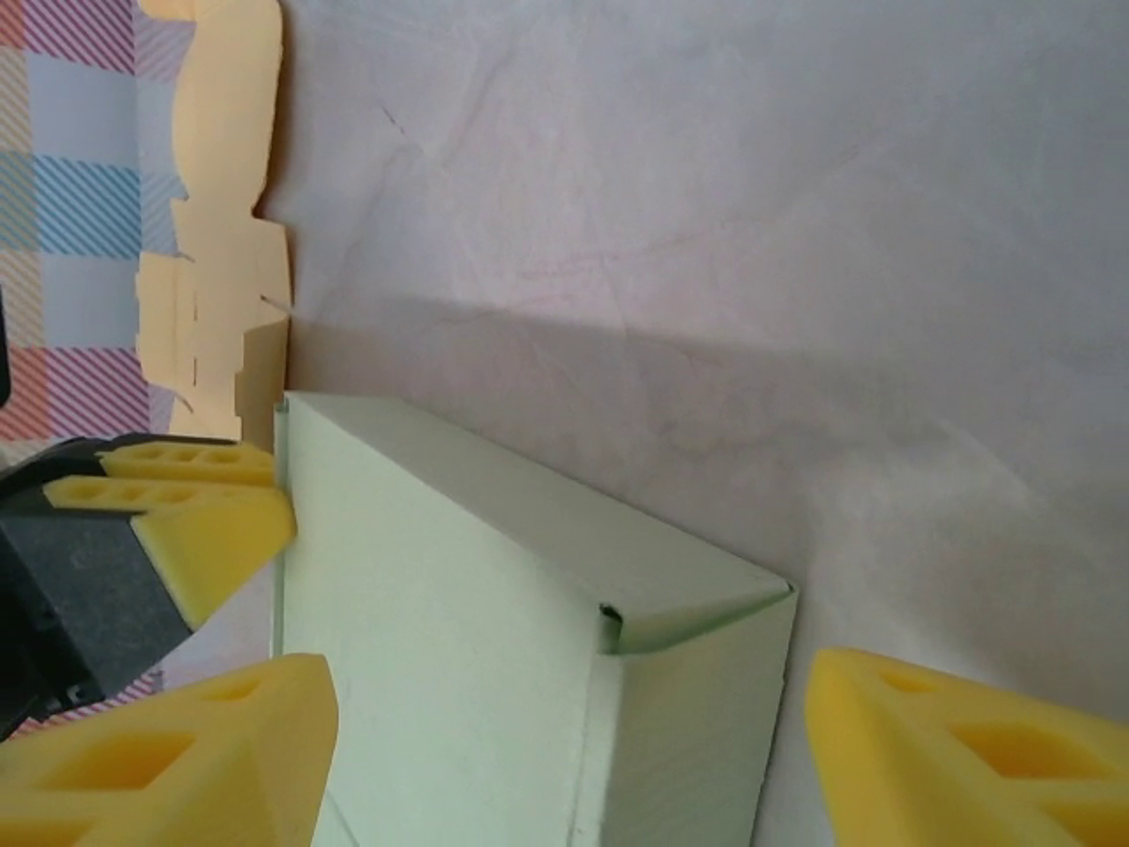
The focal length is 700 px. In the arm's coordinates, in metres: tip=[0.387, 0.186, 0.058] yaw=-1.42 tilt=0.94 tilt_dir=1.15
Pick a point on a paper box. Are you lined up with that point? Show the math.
Paper box: at (558, 669)
Spot straight below the gripper: (603, 675)
Gap right in the picture ≈ -0.010 m
Gap up in the picture ≈ -0.001 m
Picture right, in the arm's axes = (cos(yaw), sin(yaw)) = (cos(-1.42), sin(-1.42)) = (0.150, -0.989)
Picture up, in the arm's axes = (-sin(yaw), cos(yaw)) = (0.989, 0.150)
Move = gap right × picture right + gap up × picture up = -0.010 × (0.150, -0.989) + (-0.001) × (0.989, 0.150) = (-0.002, 0.010) m
Goal = tip + move = (0.387, 0.186) + (-0.002, 0.010) = (0.385, 0.196) m
Length of the move = √((-0.002)² + 0.010²) = 0.010 m
Lined up (within 0.02 m)? 0.010 < 0.02, so yes
